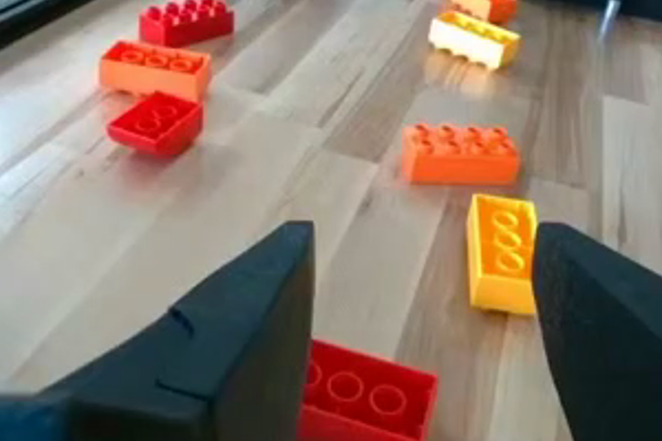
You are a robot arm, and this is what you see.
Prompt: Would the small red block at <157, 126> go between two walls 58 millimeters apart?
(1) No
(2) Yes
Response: (2)

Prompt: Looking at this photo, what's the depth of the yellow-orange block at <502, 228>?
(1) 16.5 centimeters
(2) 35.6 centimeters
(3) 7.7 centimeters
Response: (2)

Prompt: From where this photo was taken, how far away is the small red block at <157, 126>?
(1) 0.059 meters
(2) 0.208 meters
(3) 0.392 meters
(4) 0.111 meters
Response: (3)

